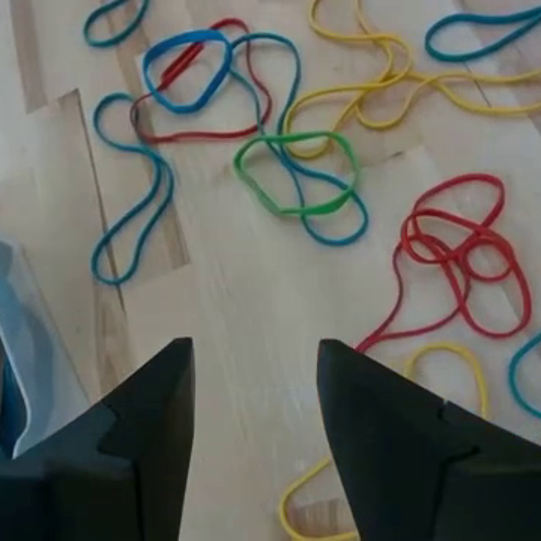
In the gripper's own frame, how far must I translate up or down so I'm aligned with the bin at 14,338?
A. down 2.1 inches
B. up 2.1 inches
A

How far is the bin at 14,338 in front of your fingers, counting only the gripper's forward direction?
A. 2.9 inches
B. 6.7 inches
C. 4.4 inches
C

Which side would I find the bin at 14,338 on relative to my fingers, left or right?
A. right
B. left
B

